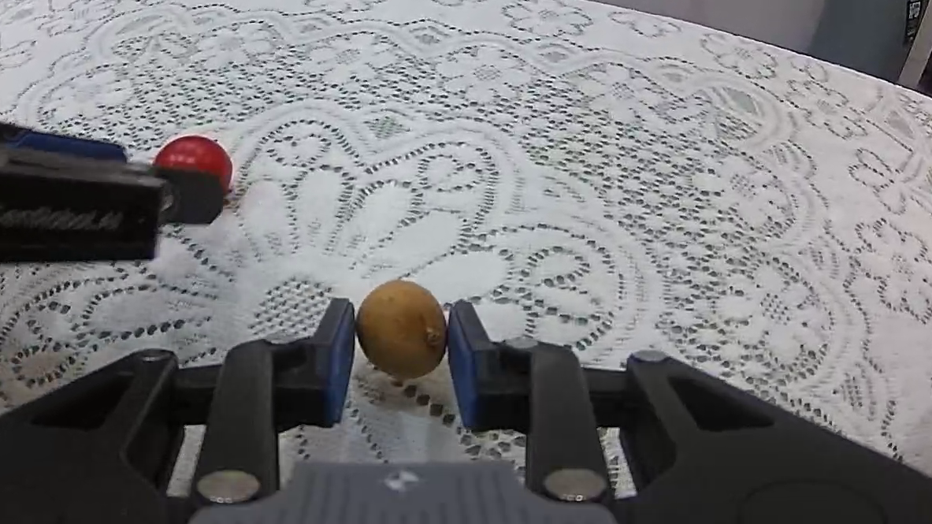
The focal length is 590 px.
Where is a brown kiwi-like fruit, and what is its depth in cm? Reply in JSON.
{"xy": [401, 327], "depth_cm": 14.0}
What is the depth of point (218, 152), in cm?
23.0
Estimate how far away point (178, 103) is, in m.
0.296
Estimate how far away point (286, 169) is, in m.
0.254
